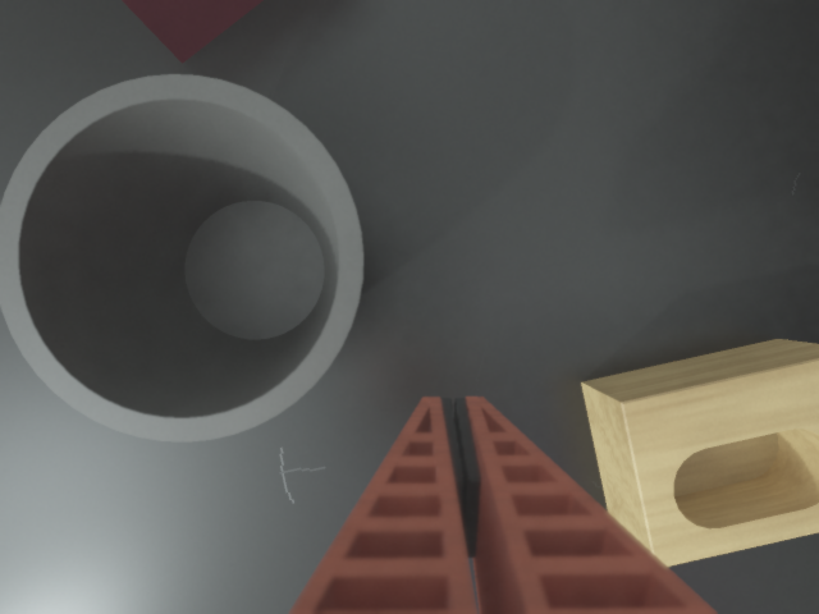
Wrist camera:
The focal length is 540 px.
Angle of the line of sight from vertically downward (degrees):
2
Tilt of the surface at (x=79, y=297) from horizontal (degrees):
82
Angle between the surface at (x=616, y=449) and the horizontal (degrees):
90
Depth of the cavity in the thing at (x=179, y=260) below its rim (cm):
5.5
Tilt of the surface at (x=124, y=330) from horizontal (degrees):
79
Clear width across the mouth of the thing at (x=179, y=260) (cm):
6.3
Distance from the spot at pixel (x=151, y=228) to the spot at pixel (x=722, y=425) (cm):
16.2
